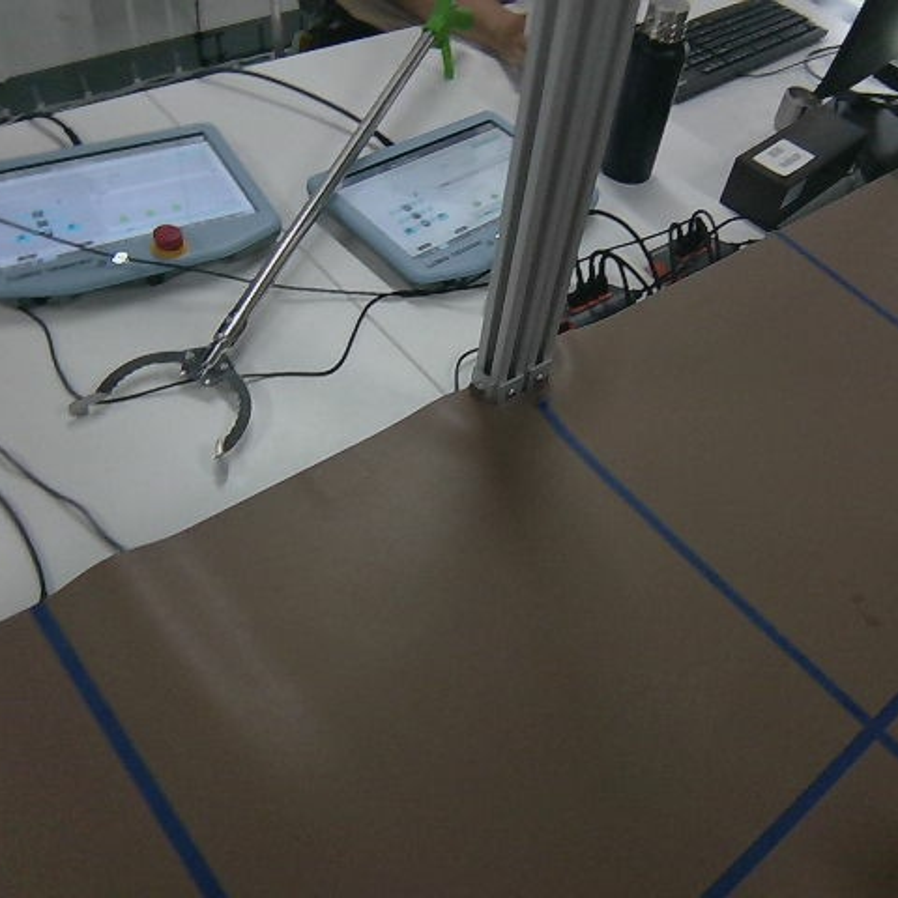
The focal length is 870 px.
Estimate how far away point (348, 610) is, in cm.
59.7
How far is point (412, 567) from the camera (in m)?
0.62
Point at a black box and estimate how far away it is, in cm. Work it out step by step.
Location: (777, 176)
Endpoints: (770, 137), (814, 195)
Apparent size = √((814 - 770)² + (195 - 137)²) = 73 px
Real size ≈ 9.6 cm
Depth = focal length · real size / apparent size = 870 · 9.6 / 73 = 114.4 cm
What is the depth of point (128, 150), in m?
0.98
